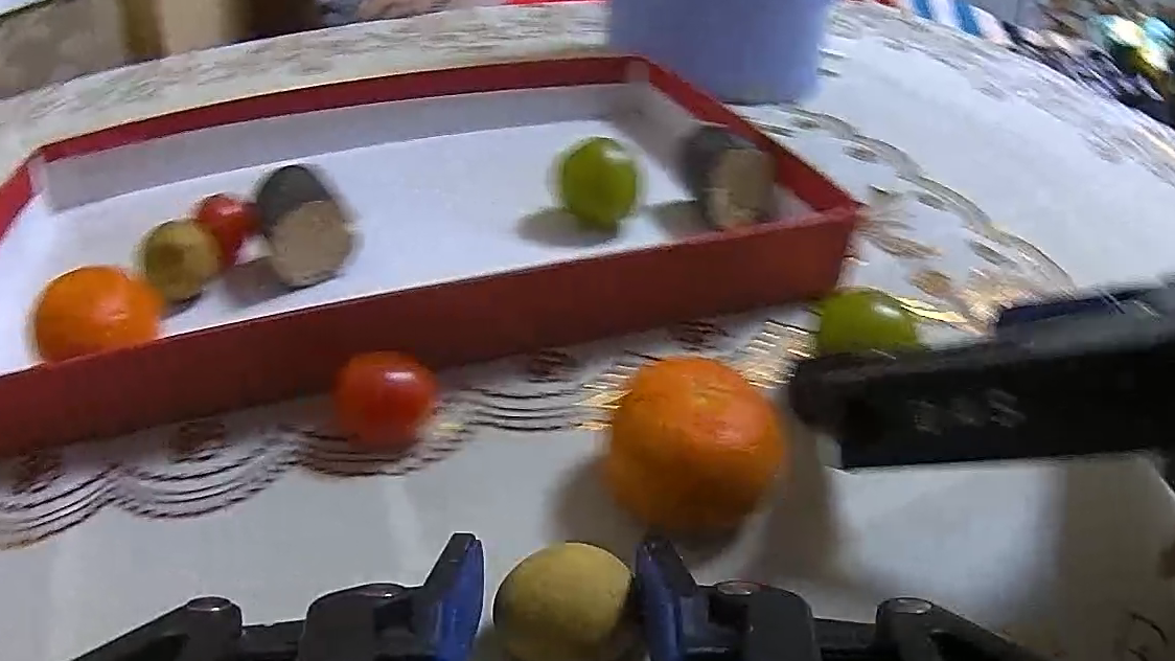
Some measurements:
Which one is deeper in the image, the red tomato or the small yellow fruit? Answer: the red tomato
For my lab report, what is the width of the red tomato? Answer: 0.028 metres
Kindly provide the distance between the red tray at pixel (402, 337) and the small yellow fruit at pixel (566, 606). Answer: 0.107 metres
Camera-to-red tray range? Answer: 0.219 metres
